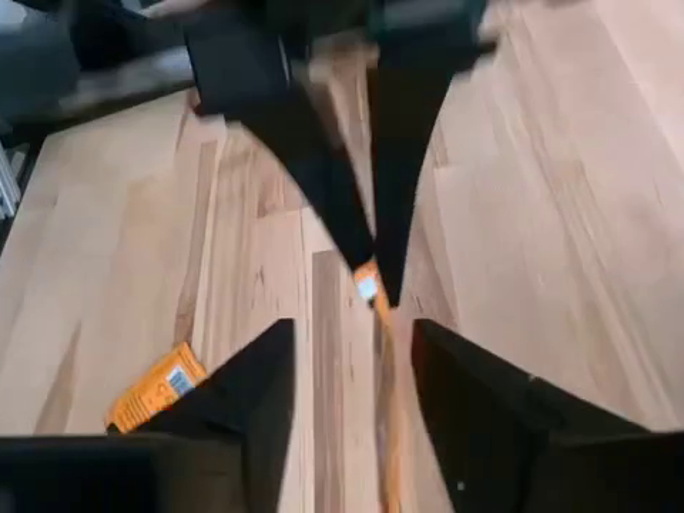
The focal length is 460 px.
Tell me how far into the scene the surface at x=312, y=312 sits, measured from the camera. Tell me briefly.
I'd say 29.3 cm.
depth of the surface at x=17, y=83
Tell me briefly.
Roughly 10.7 cm from the viewpoint.
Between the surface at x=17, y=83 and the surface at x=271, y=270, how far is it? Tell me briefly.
Around 22.0 cm.
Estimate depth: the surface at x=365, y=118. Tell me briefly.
Somewhere near 36.1 cm.
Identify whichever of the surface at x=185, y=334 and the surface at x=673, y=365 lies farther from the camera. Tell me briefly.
It's the surface at x=185, y=334.
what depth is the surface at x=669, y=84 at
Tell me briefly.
Depth: 29.8 cm.
